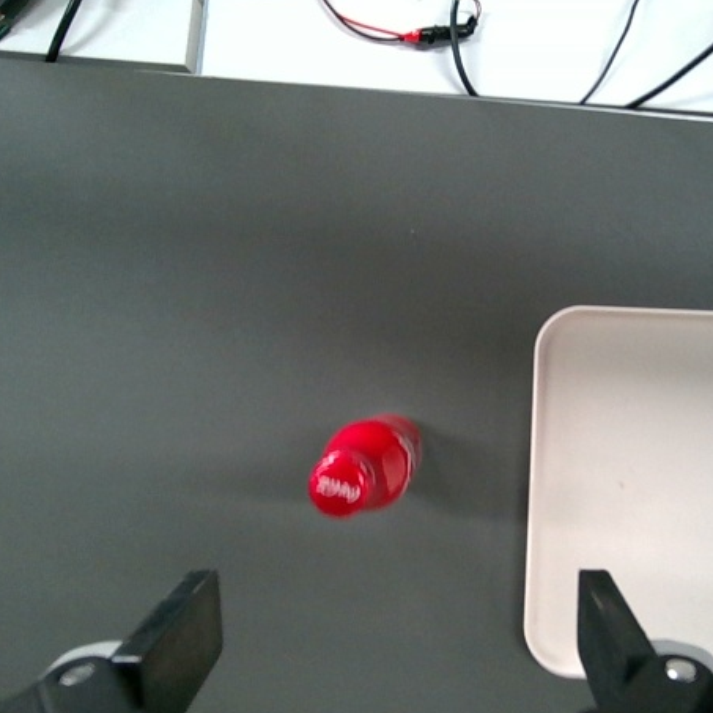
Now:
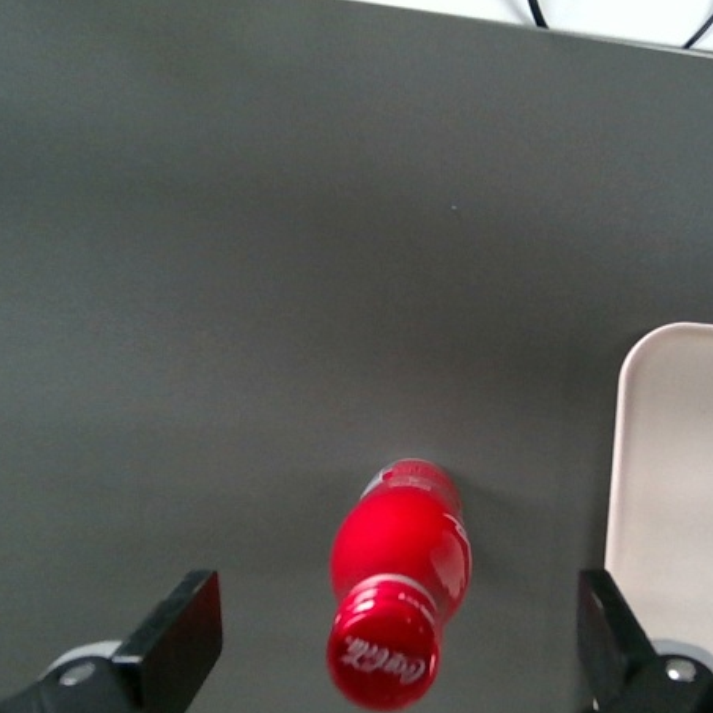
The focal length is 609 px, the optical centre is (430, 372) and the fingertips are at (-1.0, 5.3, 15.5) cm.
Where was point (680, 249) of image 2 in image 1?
[580, 253]
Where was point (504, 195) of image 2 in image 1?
[449, 221]
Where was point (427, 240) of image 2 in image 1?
[394, 256]
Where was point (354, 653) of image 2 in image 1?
[321, 485]
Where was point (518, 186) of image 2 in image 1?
[459, 213]
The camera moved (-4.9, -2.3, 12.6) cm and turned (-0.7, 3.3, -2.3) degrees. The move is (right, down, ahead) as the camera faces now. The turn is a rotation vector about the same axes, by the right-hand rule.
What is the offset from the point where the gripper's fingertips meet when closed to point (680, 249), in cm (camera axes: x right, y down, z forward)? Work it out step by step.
Same point in image 1: (580, 253)
Lens distortion: small
With the camera's turn undone = (580, 253) rotated by (0.7, -3.3, 2.3) degrees = (548, 252)
Disparity in x = 548 - 680 = -132 px
Pixels from centre = 548 - 430 = 118 px
Depth = (focal length * move right - pixels from centre * move ahead) / disparity = (609 * (-4.9) - 118 * 12.6) / (-132) = (-2984.1 - 1486.8) / (-132) = -4470.9 / (-132) = 33.9 cm
Right of the camera = (x - centre x) * depth / focal length = (680 - 430) * 33.9 / 609 = 13.9 cm
Down from the camera = (y - centre y) * depth / focal length = (249 - 372) * 33.9 / 609 = -6.8 cm
Offset = (right, down, depth) - fingertips = (13.9, -6.8, 33.9) - (-1.0, 5.3, 15.5) = (14.9, -12.1, 18.4) cm
If I closed now, would that point be between the fingertips? no
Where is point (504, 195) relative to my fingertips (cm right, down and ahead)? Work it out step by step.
Same point in image 1: (449, 221)
Lens distortion: small
With the camera's turn undone = (449, 221) rotated by (0.7, -3.3, 2.3) degrees = (420, 213)
Disparity in x = 420 - 504 = -84 px
Pixels from centre = 420 - 430 = -10 px
Depth = (focal length * move right - pixels from centre * move ahead) / disparity = (609 * (-4.9) - (-10) * 12.6) / (-84) = (-2984.1 - (-126)) / (-84) = -2858.1 / (-84) = 34.0 cm
Right of the camera = (x - centre x) * depth / focal length = (504 - 430) * 34.0 / 609 = 4.1 cm
Down from the camera = (y - centre y) * depth / focal length = (195 - 372) * 34.0 / 609 = -9.9 cm
Offset = (right, down, depth) - fingertips = (4.1, -9.9, 34.0) - (-1.0, 5.3, 15.5) = (5.1, -15.2, 18.5) cm
If I closed now, would that point be between the fingertips? no
